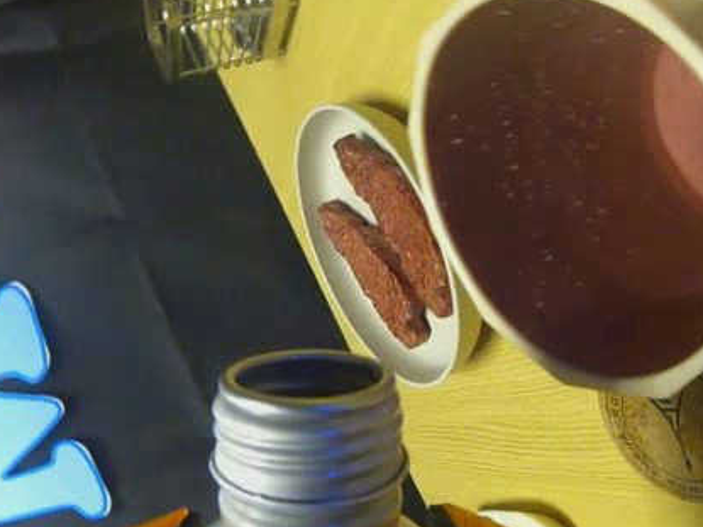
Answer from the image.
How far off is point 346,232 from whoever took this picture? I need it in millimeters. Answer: The camera is 384 mm from point 346,232.
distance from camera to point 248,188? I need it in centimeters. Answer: I'd estimate 65.5 cm.
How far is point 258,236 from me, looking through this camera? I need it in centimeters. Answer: Somewhere near 63.6 cm.
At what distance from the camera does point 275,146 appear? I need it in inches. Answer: Roughly 21.1 in.
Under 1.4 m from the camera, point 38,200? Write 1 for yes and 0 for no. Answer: 1
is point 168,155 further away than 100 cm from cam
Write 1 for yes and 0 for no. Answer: 0
